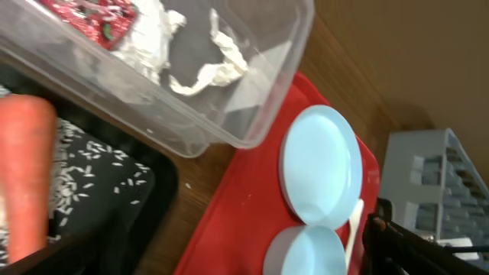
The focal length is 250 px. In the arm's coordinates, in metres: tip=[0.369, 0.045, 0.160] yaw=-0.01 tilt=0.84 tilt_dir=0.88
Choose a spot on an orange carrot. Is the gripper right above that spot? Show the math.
Orange carrot: pixel (27, 176)
Going straight down, the gripper lands at: (140, 196)
Offset right in the image: about -0.081 m
Offset up in the image: about 0.018 m
Image right, in the arm's axes = (cos(yaw), sin(yaw)) = (cos(-0.01), sin(-0.01)) = (1.000, -0.010)
Image up, in the arm's axes = (-sin(yaw), cos(yaw)) = (0.010, 1.000)
Move = offset right * image right + offset up * image up = -0.081 * (1.000, -0.010) + 0.018 * (0.010, 1.000) = (-0.081, 0.019) m
Target = tip + move = (0.369, 0.045) + (-0.081, 0.019) = (0.288, 0.064) m
Distance to move = sqrt((-0.081)^2 + 0.019^2) = 0.083 m
Lined up (within 0.02 m)? 0.083 >= 0.02, so no
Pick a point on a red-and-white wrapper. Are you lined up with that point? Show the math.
Red-and-white wrapper: pixel (91, 15)
Going straight down, the gripper lands at: (140, 196)
Offset right in the image: about -0.057 m
Offset up in the image: about 0.153 m
Image right, in the arm's axes = (cos(yaw), sin(yaw)) = (cos(-0.01), sin(-0.01)) = (1.000, -0.010)
Image up, in the arm's axes = (-sin(yaw), cos(yaw)) = (0.010, 1.000)
Move = offset right * image right + offset up * image up = -0.057 * (1.000, -0.010) + 0.153 * (0.010, 1.000) = (-0.055, 0.154) m
Target = tip + move = (0.369, 0.045) + (-0.055, 0.154) = (0.314, 0.199) m
Distance to move = sqrt((-0.055)^2 + 0.154^2) = 0.164 m
Lined up (within 0.02 m)? 0.164 >= 0.02, so no
